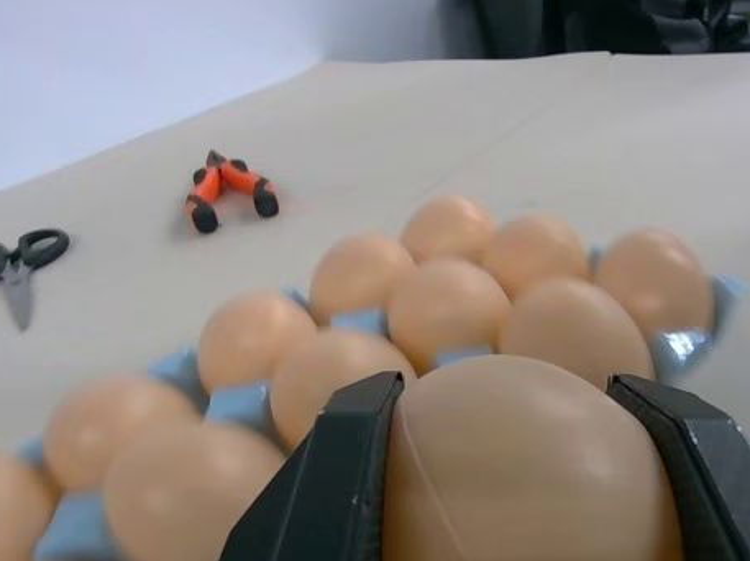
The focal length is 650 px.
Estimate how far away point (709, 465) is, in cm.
7.1
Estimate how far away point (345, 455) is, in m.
0.07
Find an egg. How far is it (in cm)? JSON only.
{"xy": [650, 271], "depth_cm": 19.5}
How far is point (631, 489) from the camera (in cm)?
7.3
